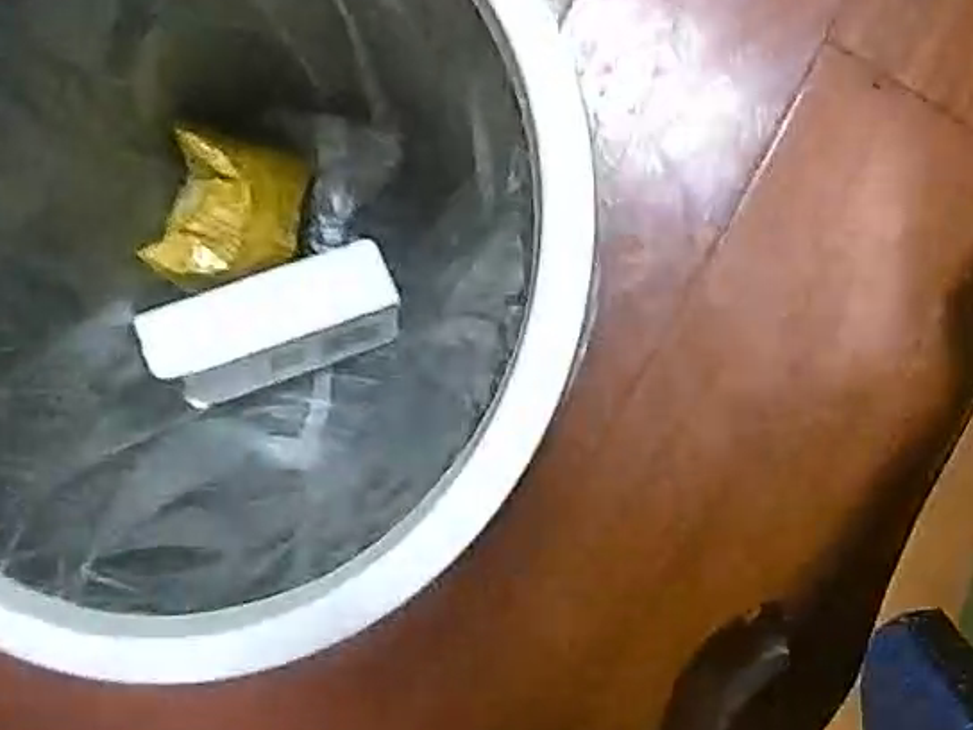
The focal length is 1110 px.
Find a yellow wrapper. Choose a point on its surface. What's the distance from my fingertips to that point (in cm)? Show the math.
Where the fingertips would meet: at (415, 609), depth ~ 12.9 cm
Yellow wrapper: at (240, 199), depth ~ 48.7 cm
Forward = object depth - fingertip depth = 48.7 - 12.9 = 35.8 cm
Right of the fingertips ~ -7.5 cm
Down from the fingertips ~ -8.3 cm
Distance = sqrt(forward**2 + right**2 + down**2) = sqrt(35.8**2 + (-7.5)**2 + (-8.3)**2) = 37.5 cm
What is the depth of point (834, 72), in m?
0.516
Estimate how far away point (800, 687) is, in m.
0.493
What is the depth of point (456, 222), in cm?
47.2
